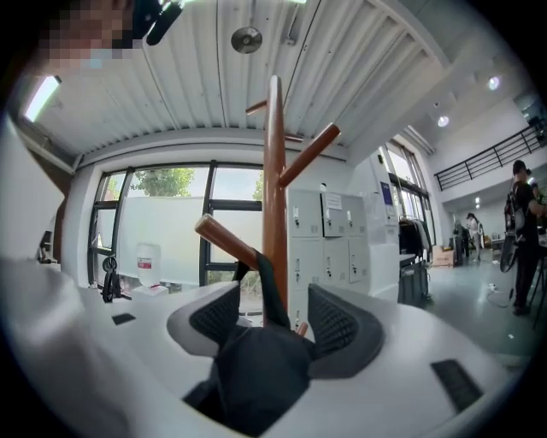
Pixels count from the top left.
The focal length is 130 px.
> Which lies at a shorter distance from the camera: the spot at (353,135) or the slanted peg seen at (224,243)?
The slanted peg seen at (224,243).
> Which lies at a shorter distance from the camera: the spot at (221,192) or the spot at (374,252)?
The spot at (374,252).
> Which lies at a shorter distance from the camera: the spot at (163,264) or the spot at (266,148)?
The spot at (266,148).
> distance from camera to the spot at (236,156)?
1.73 metres.
> I want to know how far the spot at (366,187) is from the camera.
1.96 metres.
